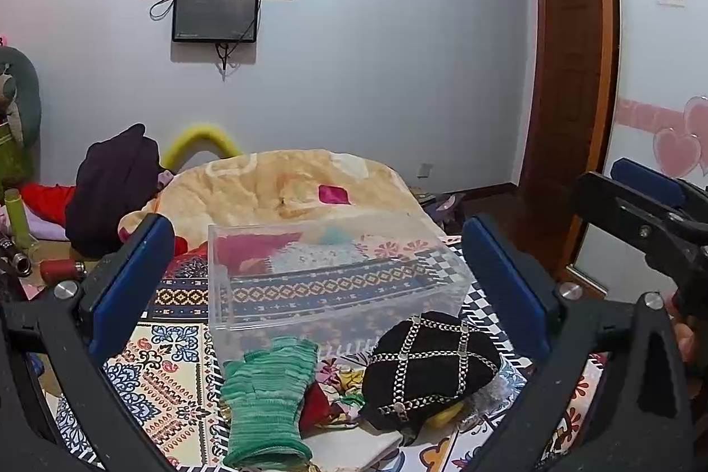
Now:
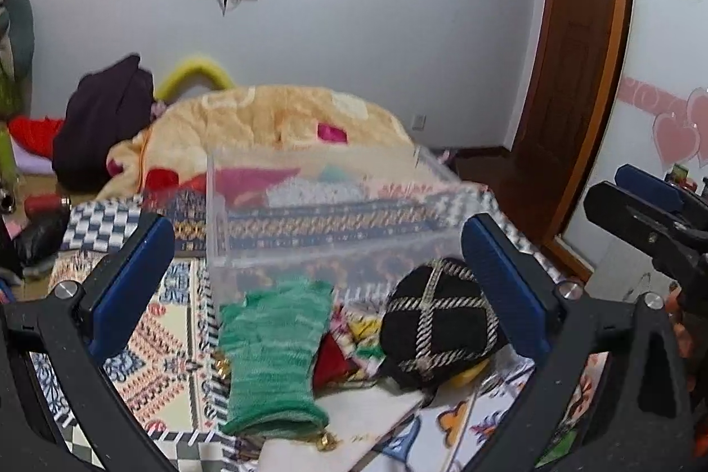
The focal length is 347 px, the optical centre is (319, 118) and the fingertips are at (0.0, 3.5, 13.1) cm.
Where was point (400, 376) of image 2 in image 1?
[378, 418]
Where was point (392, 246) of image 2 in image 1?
[383, 304]
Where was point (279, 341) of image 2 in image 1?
[270, 391]
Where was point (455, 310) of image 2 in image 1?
[430, 359]
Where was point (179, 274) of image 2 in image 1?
[188, 336]
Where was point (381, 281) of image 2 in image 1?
[370, 336]
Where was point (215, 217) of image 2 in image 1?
[217, 285]
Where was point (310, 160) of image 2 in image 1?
[311, 223]
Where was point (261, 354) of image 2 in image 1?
[256, 401]
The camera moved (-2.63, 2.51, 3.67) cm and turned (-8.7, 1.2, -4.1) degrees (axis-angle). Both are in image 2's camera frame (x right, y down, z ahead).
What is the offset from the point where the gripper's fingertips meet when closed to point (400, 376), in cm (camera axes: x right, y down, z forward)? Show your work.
Same point in image 1: (378, 418)
Lens distortion: too large to triangulate
Depth by eye ≈ 16.3 cm
Right of the camera ≈ 4.9 cm
Down from the camera ≈ 15.7 cm
Offset = (right, down, depth) - fingertips = (4.9, 15.7, 16.3) - (0.0, 3.5, 13.1) = (4.9, 12.2, 3.2) cm
Between the fingers? no
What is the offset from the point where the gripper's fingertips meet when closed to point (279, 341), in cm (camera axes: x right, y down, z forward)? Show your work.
Same point in image 1: (270, 391)
Lens distortion: too large to triangulate
Depth by eye ≈ 16.7 cm
Right of the camera ≈ -2.3 cm
Down from the camera ≈ 12.7 cm
Offset = (right, down, depth) - fingertips = (-2.3, 12.7, 16.7) - (0.0, 3.5, 13.1) = (-2.3, 9.2, 3.6) cm
Between the fingers? no
